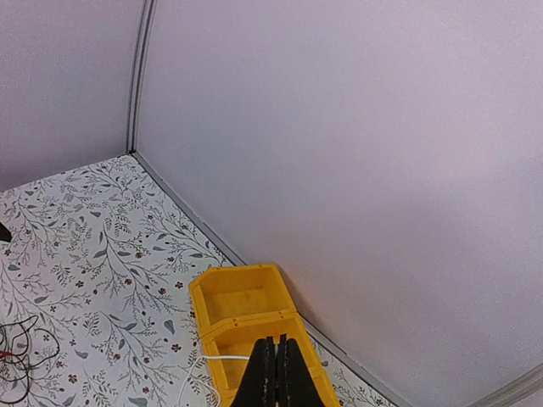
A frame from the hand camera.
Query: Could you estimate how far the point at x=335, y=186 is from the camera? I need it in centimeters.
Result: 47.2
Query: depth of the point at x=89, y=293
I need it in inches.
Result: 18.6
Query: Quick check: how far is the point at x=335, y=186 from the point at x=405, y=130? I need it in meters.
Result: 0.153
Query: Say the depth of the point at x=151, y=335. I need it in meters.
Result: 0.459
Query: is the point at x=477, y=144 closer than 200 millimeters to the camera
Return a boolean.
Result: False
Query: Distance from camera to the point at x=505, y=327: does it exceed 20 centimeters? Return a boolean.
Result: True
